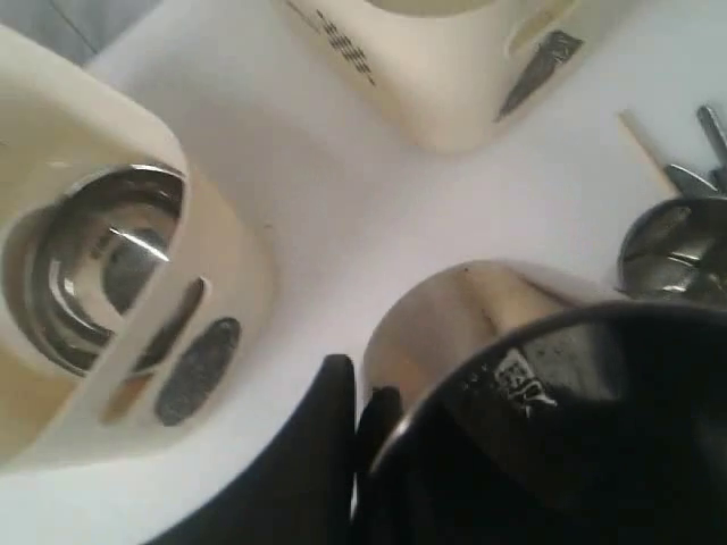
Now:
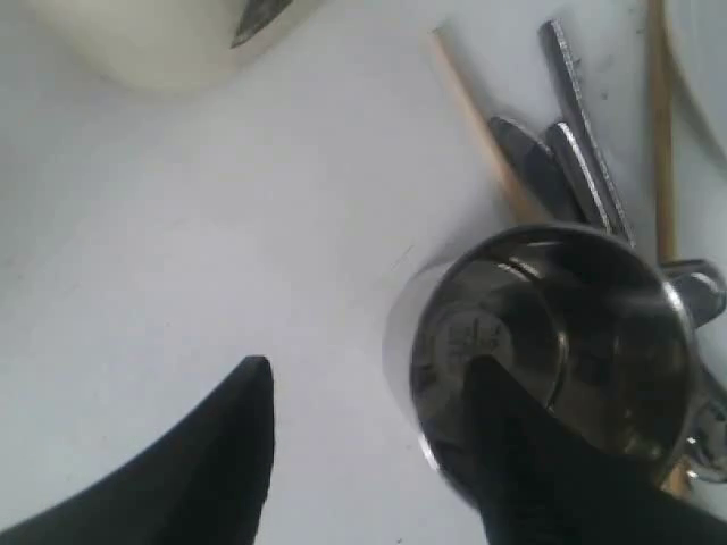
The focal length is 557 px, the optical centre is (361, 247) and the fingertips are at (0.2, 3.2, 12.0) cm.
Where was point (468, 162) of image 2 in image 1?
[648, 191]
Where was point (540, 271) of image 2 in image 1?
[700, 256]
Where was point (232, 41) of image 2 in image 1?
[493, 118]
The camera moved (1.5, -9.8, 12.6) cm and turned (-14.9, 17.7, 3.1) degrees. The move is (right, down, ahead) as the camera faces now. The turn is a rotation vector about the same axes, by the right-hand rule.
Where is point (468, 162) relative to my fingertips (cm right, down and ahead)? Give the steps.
In image 1: (648, 191)
Lens distortion: small
Corrected for the turn = (648, 191) rotated by (14.9, -17.7, -3.1) degrees = (458, 39)
Parallax in y = 39 - 162 = -123 px
Pixels from centre = 39 - 247 = -208 px
Depth = (focal length · move down - pixels from centre · move ahead) / parallax = (557 · (-9.8) - (-208) · 12.6) / (-123) = (-5458.6 - (-2620.8)) / (-123) = -2837.8 / (-123) = 23.1 cm
Right of the camera = (x - centre x) · depth / focal length = (468 - 361) · 23.1 / 557 = 4.4 cm
Down from the camera = (y - centre y) · depth / focal length = (162 - 247) · 23.1 / 557 = -3.5 cm
Offset = (right, down, depth) - fingertips = (4.4, -3.5, 23.1) - (0.2, 3.2, 12.0) = (4.2, -6.7, 11.1) cm
Would the fingertips close on that exact spot? no
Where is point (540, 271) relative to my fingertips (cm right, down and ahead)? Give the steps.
In image 1: (700, 256)
Lens distortion: small
Corrected for the turn = (700, 256) rotated by (14.9, -17.7, -3.1) degrees = (498, 103)
Parallax in y = 103 - 271 = -168 px
Pixels from centre = 103 - 247 = -144 px
Depth = (focal length · move down - pixels from centre · move ahead) / parallax = (557 · (-9.8) - (-144) · 12.6) / (-168) = (-5458.6 - (-1814.4)) / (-168) = -3644.2 / (-168) = 21.7 cm
Right of the camera = (x - centre x) · depth / focal length = (540 - 361) · 21.7 / 557 = 7.0 cm
Down from the camera = (y - centre y) · depth / focal length = (271 - 247) · 21.7 / 557 = 0.9 cm
Offset = (right, down, depth) - fingertips = (7.0, 0.9, 21.7) - (0.2, 3.2, 12.0) = (6.8, -2.3, 9.7) cm
Would the fingertips close on that exact spot? no
